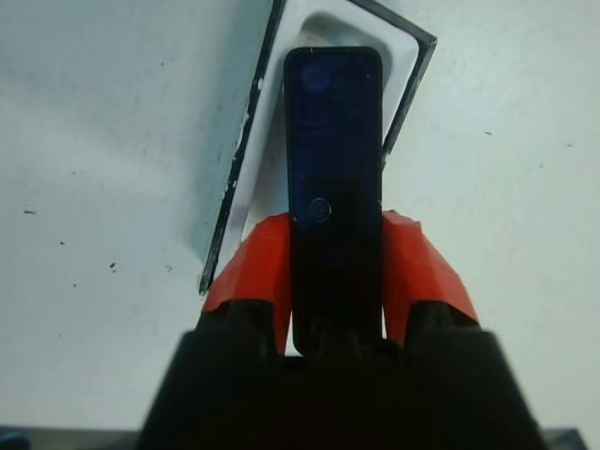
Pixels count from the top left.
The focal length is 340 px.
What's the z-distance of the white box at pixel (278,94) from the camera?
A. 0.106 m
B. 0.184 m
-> A.
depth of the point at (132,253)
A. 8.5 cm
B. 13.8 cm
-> B.
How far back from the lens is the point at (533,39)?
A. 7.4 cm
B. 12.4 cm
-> B.
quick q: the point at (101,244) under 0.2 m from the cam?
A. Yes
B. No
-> A.
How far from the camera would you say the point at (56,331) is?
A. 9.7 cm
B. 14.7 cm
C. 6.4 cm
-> B.
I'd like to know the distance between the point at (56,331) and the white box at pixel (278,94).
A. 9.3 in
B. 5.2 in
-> B.
